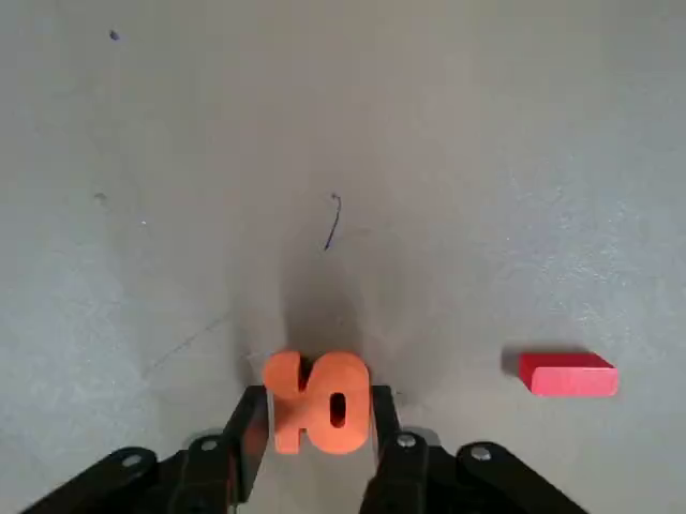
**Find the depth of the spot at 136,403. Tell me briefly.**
Looks like 0.168 m.

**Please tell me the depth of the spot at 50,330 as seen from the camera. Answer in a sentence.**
The depth is 0.162 m.

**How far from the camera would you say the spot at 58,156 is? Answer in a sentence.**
It's roughly 0.149 m from the lens.

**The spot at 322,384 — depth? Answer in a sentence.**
It's 0.152 m away.

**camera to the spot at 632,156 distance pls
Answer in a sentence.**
The spot at 632,156 sits about 0.147 m away.

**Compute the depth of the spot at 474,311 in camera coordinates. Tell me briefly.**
About 0.159 m.

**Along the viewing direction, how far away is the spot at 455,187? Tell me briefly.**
About 0.150 m.

